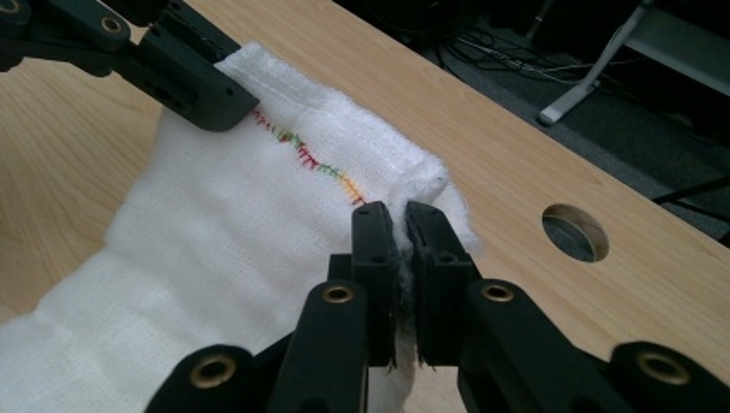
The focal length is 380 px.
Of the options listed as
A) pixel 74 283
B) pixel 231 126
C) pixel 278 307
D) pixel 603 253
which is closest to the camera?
pixel 278 307

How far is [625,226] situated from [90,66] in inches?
12.98

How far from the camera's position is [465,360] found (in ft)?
0.243

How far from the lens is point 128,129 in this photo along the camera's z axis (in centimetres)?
24.8

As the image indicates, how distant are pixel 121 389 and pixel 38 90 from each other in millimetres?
228

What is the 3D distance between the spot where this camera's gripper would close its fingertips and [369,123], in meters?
0.033

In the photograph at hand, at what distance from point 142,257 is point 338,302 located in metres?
0.133

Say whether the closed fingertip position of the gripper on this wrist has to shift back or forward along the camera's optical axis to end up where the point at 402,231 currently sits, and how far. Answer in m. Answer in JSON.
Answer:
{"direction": "back", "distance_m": 0.020}

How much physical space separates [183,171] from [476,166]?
213mm

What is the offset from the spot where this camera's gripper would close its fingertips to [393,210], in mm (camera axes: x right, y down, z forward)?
(-1, -5, -16)

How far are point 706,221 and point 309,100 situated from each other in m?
1.667

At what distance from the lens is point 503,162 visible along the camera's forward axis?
0.297m

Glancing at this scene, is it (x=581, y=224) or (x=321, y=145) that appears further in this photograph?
(x=581, y=224)

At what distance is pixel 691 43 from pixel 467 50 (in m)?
0.826

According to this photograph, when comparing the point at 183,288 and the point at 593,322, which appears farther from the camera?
the point at 593,322

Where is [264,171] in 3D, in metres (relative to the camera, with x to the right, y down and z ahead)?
(-0.034, -0.012, 0.127)

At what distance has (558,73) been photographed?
1.733m

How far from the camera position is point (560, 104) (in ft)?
5.082

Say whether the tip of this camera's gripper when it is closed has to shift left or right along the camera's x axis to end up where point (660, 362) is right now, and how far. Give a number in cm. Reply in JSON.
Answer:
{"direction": "right", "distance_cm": 3.4}

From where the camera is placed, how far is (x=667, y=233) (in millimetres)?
282

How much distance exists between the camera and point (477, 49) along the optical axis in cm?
177.3

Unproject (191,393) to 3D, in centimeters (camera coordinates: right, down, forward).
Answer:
(-2.3, 2.5, 5.0)

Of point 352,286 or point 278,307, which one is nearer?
point 352,286

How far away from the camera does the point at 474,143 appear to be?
0.998ft

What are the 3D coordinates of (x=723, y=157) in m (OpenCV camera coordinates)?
(1.539, -0.209, 1.594)

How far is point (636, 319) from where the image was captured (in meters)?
0.230

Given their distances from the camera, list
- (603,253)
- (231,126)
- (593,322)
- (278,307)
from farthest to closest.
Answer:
(603,253)
(593,322)
(231,126)
(278,307)
